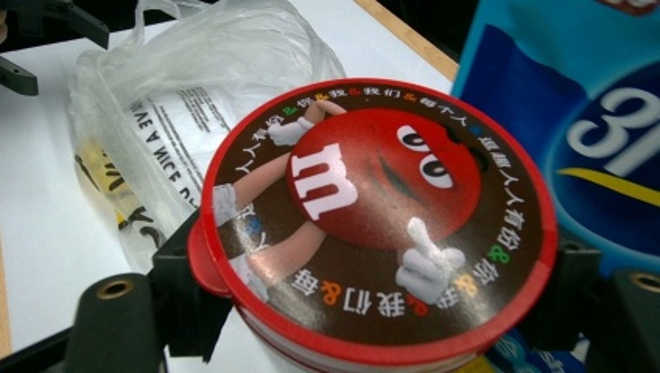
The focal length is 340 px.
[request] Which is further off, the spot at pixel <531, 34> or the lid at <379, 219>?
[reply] When the spot at pixel <531, 34> and the lid at <379, 219> are compared by camera distance, the farther is the spot at pixel <531, 34>.
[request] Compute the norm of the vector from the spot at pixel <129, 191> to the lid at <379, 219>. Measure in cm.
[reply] Going straight from the spot at pixel <129, 191> to the lid at <379, 219> covers 27 cm.
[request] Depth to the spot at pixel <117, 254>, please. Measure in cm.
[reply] In camera coordinates, the spot at pixel <117, 254> has a depth of 28 cm.
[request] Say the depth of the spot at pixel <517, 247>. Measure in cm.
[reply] As far as I can tell, the spot at pixel <517, 247> is 6 cm from the camera.
